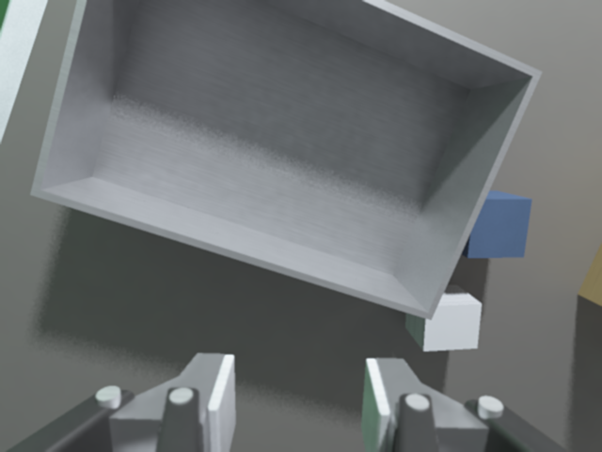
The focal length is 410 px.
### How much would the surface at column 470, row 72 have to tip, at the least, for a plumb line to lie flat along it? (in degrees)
0

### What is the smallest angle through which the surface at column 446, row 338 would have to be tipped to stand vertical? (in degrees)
90

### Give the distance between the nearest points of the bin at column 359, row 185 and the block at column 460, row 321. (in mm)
9

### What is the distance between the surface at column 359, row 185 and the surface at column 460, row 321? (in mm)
84

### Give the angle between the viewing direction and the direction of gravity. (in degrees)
14

